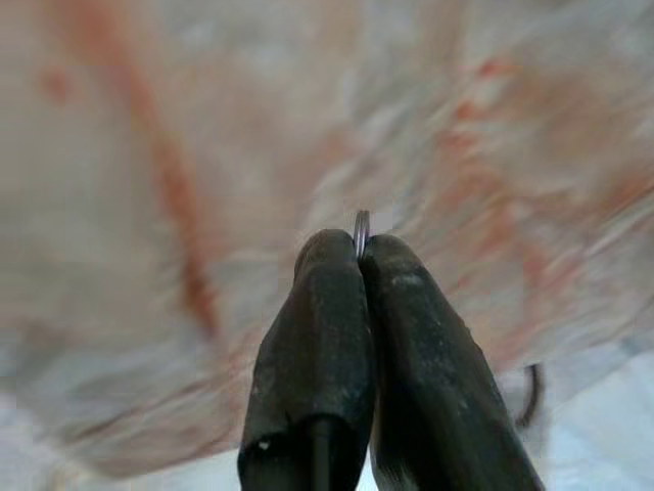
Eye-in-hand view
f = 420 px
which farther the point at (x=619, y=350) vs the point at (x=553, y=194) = point at (x=619, y=350)
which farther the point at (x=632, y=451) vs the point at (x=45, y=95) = point at (x=632, y=451)
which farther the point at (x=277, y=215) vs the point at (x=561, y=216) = point at (x=561, y=216)
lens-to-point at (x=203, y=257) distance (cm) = 25.1
